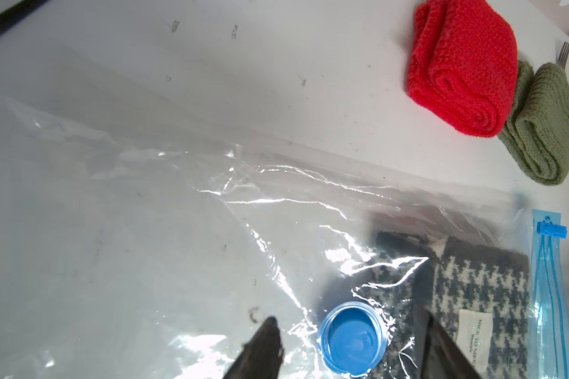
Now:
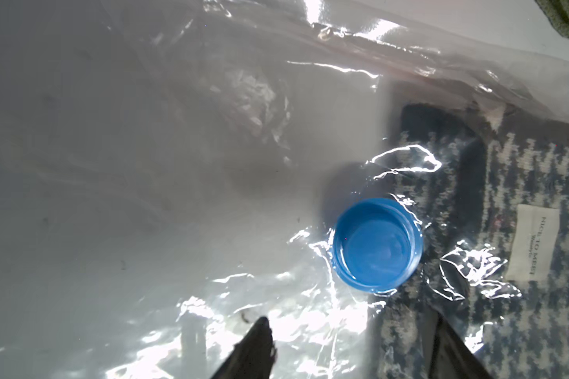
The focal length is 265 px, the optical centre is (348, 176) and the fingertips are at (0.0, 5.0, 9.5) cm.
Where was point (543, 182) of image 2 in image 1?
[478, 292]
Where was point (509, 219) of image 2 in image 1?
[453, 320]
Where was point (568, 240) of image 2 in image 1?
[501, 338]
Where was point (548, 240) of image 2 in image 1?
[484, 338]
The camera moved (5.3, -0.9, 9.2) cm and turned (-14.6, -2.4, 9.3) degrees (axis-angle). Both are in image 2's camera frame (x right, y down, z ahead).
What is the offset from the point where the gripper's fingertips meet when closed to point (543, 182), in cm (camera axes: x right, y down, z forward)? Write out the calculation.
Same point in image 1: (478, 292)
Lens distortion: small, but non-square pixels can throw off triangulation
Depth by eye ≈ 17.7 cm
Right of the camera = (x - centre x) · depth / focal length = (543 - 348) · 17.7 / 265 = 13.0 cm
Down from the camera = (y - centre y) · depth / focal length = (182 - 176) · 17.7 / 265 = 0.4 cm
From the fingertips = (right, down, depth) - fingertips = (13.0, 0.4, 17.7) - (0.0, 5.0, 9.5) = (13.0, -4.6, 8.2) cm
If I closed now, would that point be between the fingertips? no
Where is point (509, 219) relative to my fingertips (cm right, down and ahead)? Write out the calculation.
Same point in image 1: (453, 320)
Lens distortion: small, but non-square pixels can throw off triangulation
Depth by eye ≈ 16.9 cm
Right of the camera = (x - centre x) · depth / focal length = (509 - 348) · 16.9 / 265 = 10.3 cm
Down from the camera = (y - centre y) · depth / focal length = (219 - 176) · 16.9 / 265 = 2.7 cm
From the fingertips = (right, down, depth) - fingertips = (10.3, 2.7, 16.9) - (0.0, 5.0, 9.5) = (10.3, -2.3, 7.4) cm
If I closed now, would that point be between the fingertips? no
